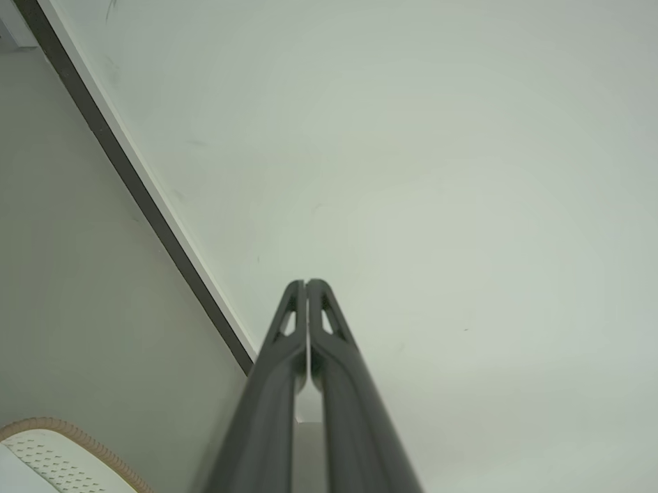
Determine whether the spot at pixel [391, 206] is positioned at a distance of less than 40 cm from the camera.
no

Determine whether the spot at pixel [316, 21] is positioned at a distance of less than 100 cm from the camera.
yes

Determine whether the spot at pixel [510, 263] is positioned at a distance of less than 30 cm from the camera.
no

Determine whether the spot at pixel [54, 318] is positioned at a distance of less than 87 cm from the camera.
yes

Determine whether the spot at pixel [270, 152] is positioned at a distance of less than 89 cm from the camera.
yes

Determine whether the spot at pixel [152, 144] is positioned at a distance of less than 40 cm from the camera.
no

